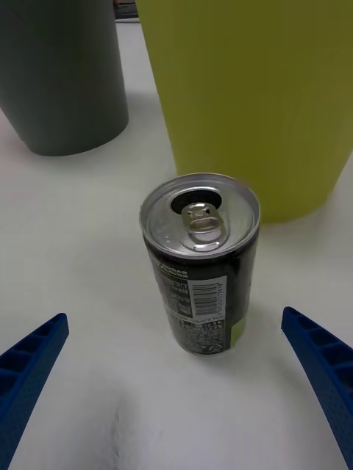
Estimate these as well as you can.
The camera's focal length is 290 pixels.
Before I do anything, I need to know how wide the can is. Use inches.
Answer:
approx. 1.8 inches
Which has the lower depth value, the can or the gray bin at pixel (x=63, y=73)?
Answer:
the can
Give the depth of the green bin at pixel (x=257, y=95) relative to the camera. Use inches.
Answer:
approx. 6.7 inches
